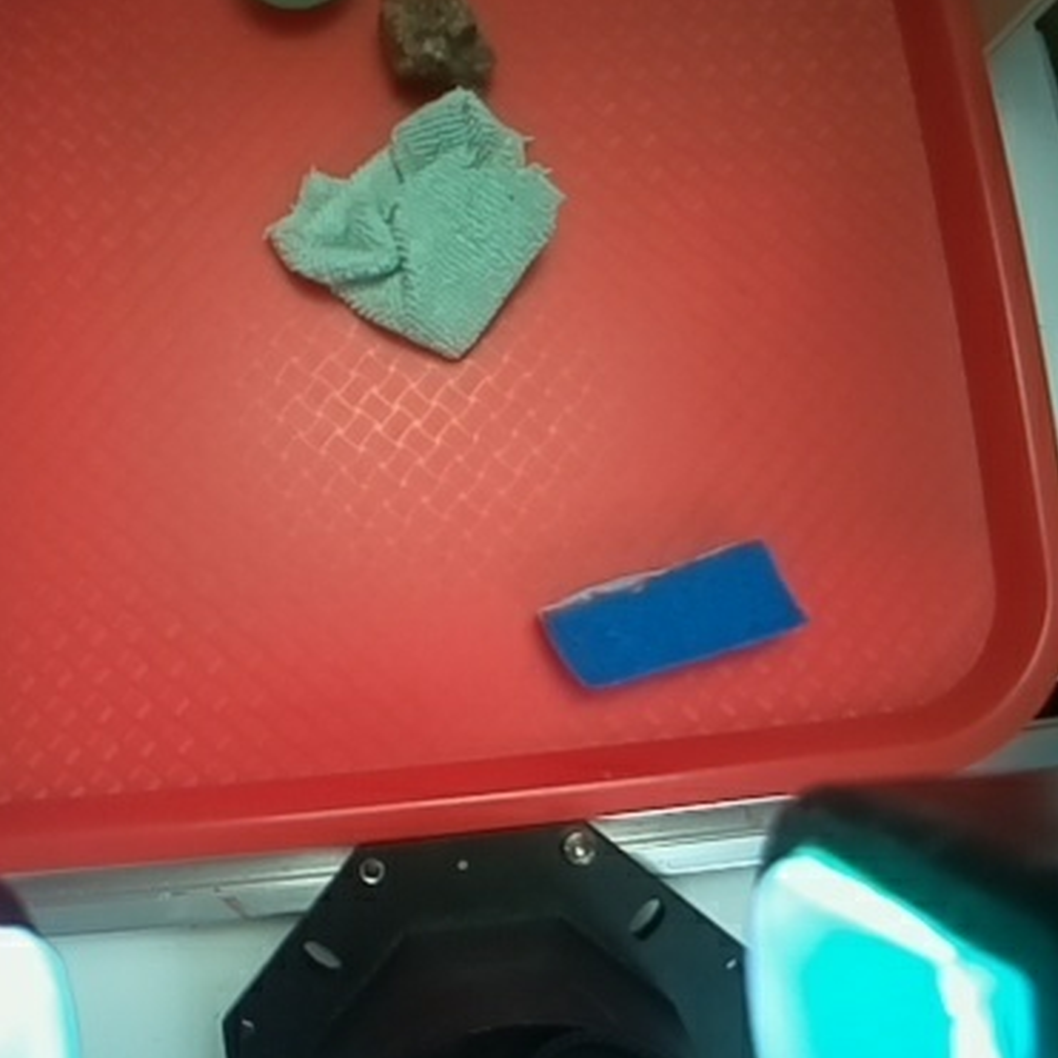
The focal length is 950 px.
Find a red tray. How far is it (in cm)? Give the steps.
Position in the image: (72, 414)
Edge pixels: (340, 4), (409, 833)
Span in the image = √((409 - 340)² + (833 - 4)²) = 832 px
Physical span ≈ 25.7 cm
Depth = focal length × physical span / span in the image = 950 × 25.7 / 832 = 29.3 cm
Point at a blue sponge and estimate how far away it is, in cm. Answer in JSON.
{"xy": [674, 614], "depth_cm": 25.9}
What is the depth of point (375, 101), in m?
0.29
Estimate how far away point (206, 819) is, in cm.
26.3
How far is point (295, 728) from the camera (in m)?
0.28
